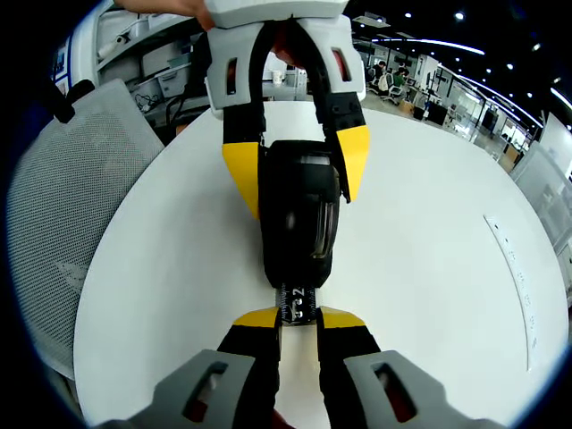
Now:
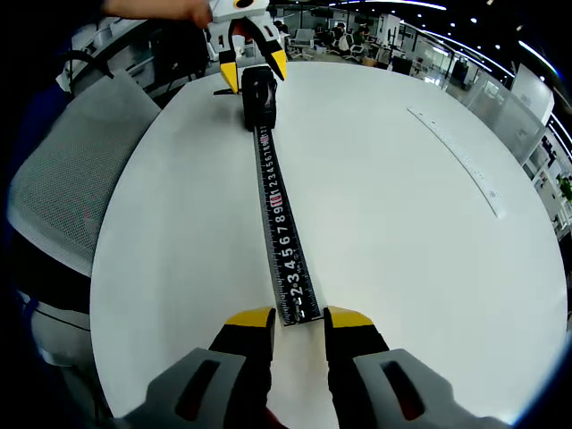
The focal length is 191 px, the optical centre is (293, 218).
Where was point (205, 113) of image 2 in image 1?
[207, 187]
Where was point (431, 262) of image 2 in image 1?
out of view
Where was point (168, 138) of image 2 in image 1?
[147, 225]
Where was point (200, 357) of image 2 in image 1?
on the gripper
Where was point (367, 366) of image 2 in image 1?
on the gripper
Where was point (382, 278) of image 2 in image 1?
out of view
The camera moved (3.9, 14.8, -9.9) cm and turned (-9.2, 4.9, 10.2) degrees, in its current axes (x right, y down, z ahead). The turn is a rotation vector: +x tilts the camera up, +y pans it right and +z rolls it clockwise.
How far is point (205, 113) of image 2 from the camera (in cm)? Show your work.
Same point in image 1: (207, 187)
Lens distortion: too large to triangulate
Depth: about 29.1 cm
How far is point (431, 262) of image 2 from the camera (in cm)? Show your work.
Same point in image 1: out of view, so can't triangulate
Depth: about 14.3 cm
